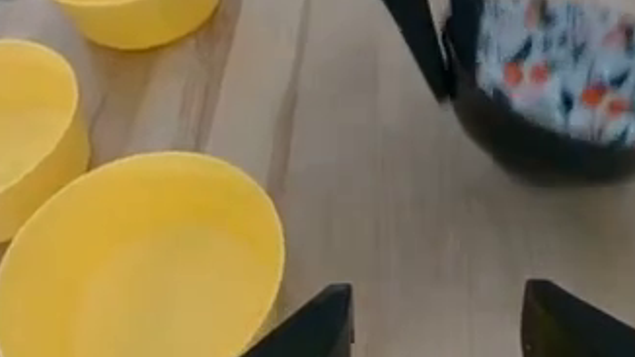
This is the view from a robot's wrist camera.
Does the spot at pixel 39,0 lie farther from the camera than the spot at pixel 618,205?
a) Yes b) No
a)
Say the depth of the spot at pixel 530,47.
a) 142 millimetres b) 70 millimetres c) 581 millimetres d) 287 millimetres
d)
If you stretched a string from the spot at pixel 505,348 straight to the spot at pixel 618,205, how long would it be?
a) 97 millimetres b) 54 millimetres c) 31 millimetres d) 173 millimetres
a)
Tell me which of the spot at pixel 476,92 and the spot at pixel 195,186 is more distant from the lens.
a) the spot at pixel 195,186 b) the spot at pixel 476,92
a)
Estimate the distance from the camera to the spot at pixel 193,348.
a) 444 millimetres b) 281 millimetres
b)
